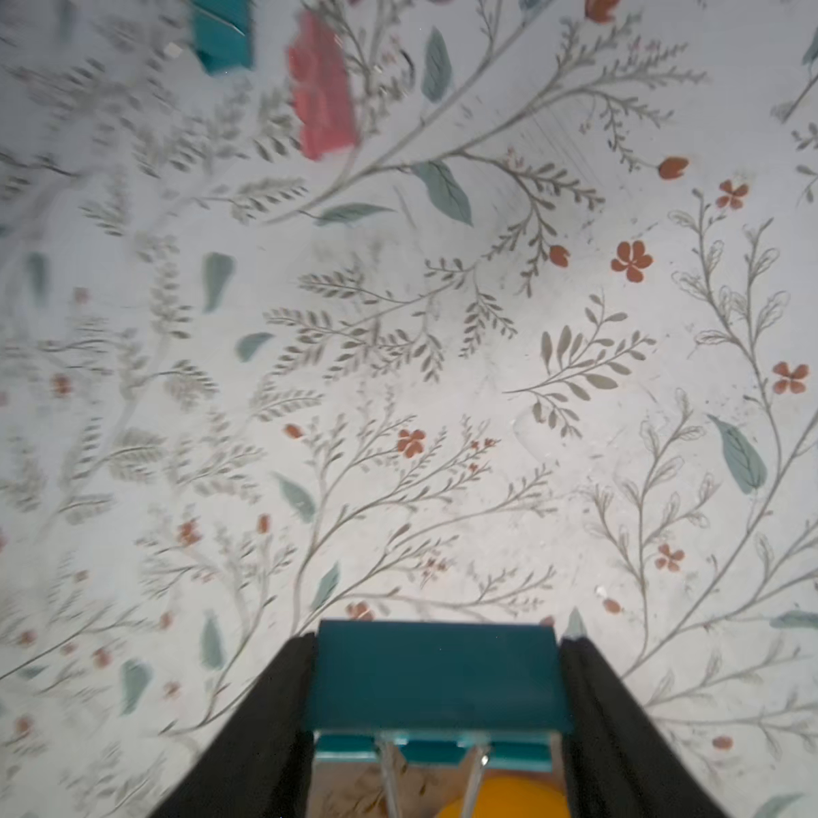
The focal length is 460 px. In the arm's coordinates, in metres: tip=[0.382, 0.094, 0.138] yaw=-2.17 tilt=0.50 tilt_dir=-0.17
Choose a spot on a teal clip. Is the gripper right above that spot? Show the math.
Teal clip: at (435, 684)
Spot straight below the gripper: (446, 662)
Gap right in the image ≈ -0.001 m
Gap up in the image ≈ 0.001 m
Image right, in the arm's axes = (cos(yaw), sin(yaw)) = (cos(-2.17), sin(-2.17)) = (-0.564, -0.826)
Image up, in the arm's axes = (-sin(yaw), cos(yaw)) = (0.826, -0.564)
Move = gap right × image right + gap up × image up = -0.001 × (-0.564, -0.826) + 0.001 × (0.826, -0.564) = (0.001, 0.000) m
New position = tip + move = (0.382, 0.094) + (0.001, 0.000) = (0.383, 0.094) m
Distance to move = √(0.001² + 0.000²) = 0.001 m
Lined up (within 0.02 m)? 0.001 < 0.02, so yes
